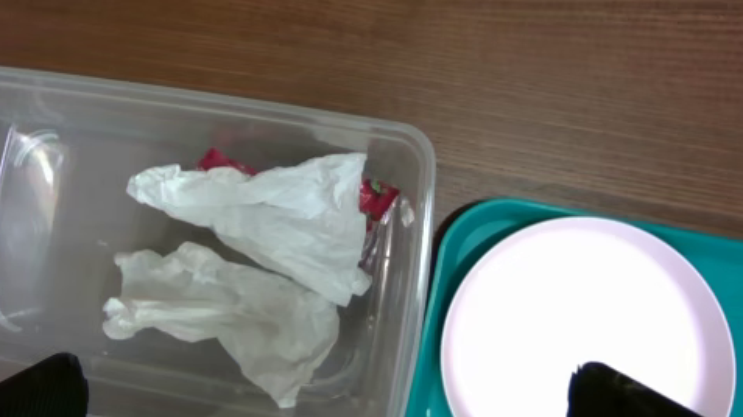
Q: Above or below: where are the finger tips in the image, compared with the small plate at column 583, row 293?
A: Below
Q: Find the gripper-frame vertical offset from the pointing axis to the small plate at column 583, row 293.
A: Down 134 mm
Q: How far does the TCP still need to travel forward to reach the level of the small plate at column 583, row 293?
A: 212 mm
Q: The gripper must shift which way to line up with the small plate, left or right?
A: Right
